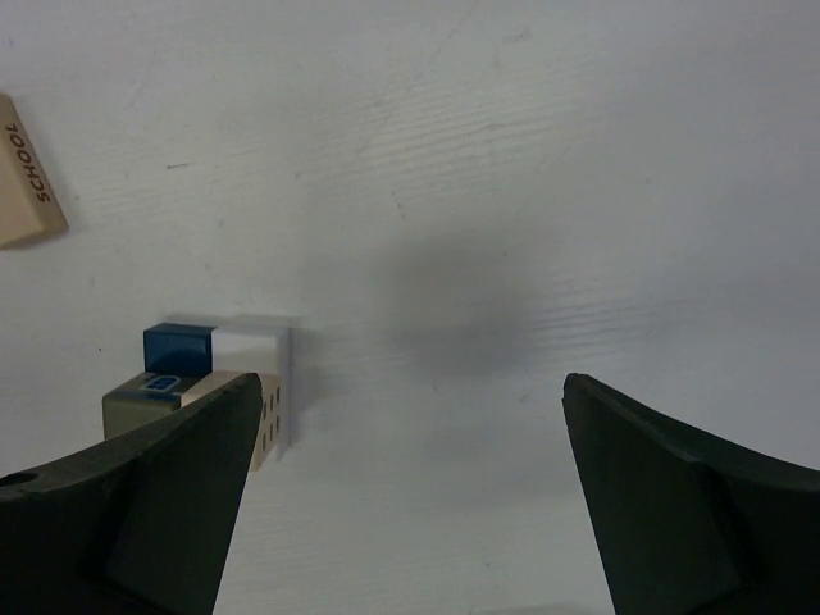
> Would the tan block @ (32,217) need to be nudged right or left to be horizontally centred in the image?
right
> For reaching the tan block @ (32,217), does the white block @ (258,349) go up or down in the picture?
up
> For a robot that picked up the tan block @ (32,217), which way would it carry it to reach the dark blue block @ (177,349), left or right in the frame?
right
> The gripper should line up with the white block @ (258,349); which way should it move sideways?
left
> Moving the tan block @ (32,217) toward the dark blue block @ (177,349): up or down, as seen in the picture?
down
